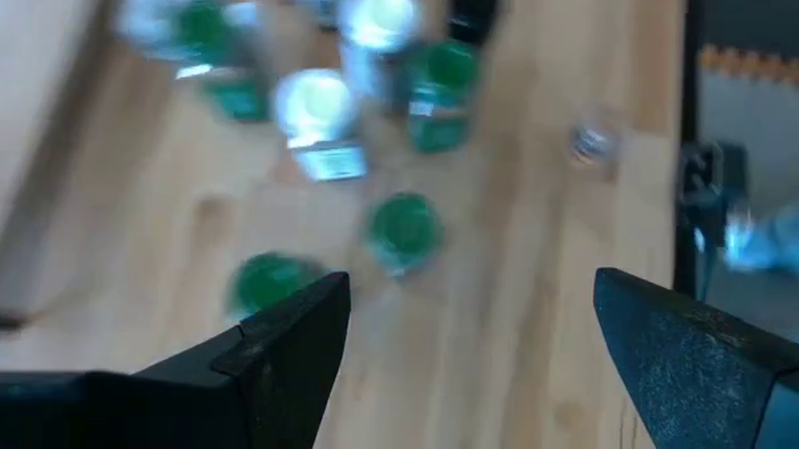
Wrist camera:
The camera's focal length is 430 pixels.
Reading the photo right to left like a line of Arabic text, do you come to the green-topped jar at (220, 64) before or after the photo's centre? Format: JSON
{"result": "after"}

If the green-topped jar at (220, 64) is tapped gently on its left side as the camera sees it, so it shifts a bit, are the green-lidded jar at (444, 72) and the green-topped jar at (220, 64) closer together or further apart afterwards? Format: JSON
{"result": "closer together"}

Suppose the white-capped spice jar at (317, 112) slid a tiny bit left within the picture. Would its on-screen distance from the green-lidded jar at (444, 72) grow? Format: JSON
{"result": "yes"}

